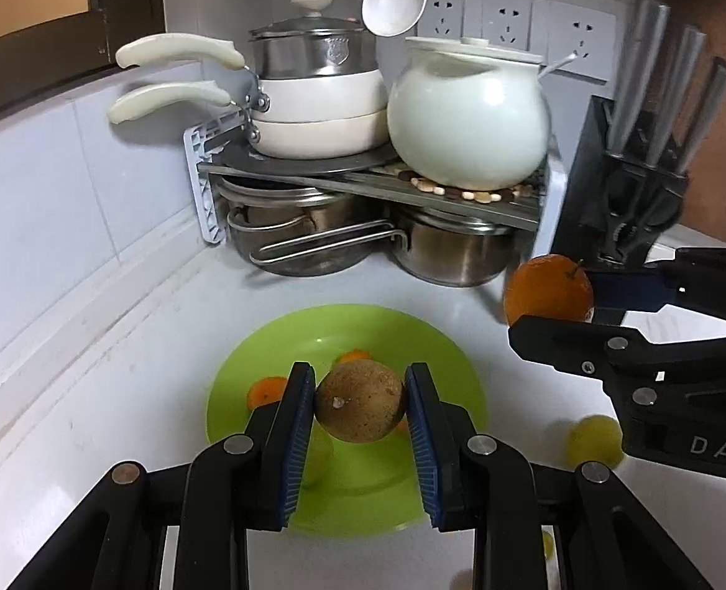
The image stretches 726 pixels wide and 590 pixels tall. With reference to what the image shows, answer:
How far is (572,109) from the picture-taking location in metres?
0.39

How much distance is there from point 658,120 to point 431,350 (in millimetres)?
277

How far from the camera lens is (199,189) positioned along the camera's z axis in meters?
0.42

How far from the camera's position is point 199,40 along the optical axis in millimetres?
277

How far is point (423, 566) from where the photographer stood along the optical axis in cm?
20.4

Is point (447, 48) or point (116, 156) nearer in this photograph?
point (447, 48)

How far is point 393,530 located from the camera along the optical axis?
21.1 centimetres

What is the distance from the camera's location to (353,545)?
0.22 meters

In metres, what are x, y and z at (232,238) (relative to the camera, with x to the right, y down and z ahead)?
(-0.181, -0.077, 0.505)

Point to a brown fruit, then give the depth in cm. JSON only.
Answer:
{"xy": [360, 400], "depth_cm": 10.9}

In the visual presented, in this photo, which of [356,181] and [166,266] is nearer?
[356,181]

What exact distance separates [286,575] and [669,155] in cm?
41.7

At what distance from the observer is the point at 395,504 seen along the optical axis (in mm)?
229

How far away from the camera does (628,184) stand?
244 millimetres

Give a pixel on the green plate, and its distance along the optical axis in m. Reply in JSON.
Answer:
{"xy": [427, 344], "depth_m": 0.341}

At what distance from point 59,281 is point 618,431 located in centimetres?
52.1

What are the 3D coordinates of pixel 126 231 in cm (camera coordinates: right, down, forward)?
(-27.2, -7.0, 37.5)

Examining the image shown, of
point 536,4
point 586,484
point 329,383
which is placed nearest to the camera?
point 586,484

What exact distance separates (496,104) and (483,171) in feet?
0.20
